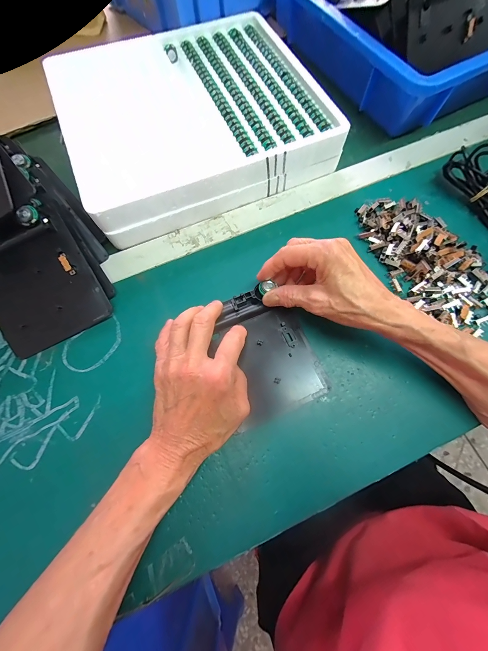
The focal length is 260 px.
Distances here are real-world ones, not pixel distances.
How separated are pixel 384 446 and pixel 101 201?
376 mm

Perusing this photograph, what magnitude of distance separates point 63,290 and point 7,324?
0.223 feet

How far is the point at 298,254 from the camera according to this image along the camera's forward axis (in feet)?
0.764

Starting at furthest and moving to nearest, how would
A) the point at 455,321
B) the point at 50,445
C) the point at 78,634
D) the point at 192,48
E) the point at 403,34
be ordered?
the point at 192,48 > the point at 403,34 > the point at 455,321 > the point at 50,445 > the point at 78,634

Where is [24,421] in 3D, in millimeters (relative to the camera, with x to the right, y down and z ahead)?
(-217, 95, 255)

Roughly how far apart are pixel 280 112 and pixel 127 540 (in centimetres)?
45.9

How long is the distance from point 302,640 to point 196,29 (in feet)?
2.601

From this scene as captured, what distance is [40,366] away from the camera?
0.271 m

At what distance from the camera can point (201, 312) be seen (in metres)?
0.236

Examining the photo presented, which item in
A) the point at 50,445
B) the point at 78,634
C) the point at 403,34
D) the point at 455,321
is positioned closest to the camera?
the point at 78,634

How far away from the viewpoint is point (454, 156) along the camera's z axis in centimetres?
32.4

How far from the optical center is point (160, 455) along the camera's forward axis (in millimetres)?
206

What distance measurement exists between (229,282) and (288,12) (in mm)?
490

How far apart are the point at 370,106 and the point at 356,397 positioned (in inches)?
16.58

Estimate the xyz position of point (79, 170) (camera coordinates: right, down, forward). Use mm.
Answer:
(-182, -172, 287)

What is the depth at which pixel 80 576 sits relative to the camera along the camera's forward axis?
0.518 feet

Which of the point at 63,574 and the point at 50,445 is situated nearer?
the point at 63,574

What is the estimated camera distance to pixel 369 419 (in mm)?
249

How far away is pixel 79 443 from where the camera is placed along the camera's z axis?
24.8cm

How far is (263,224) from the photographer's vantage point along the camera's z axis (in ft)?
1.081

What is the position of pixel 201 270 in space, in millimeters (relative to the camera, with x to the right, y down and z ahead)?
(-52, -67, 312)

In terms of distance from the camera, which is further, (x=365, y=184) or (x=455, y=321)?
(x=365, y=184)

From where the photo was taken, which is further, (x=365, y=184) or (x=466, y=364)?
(x=365, y=184)
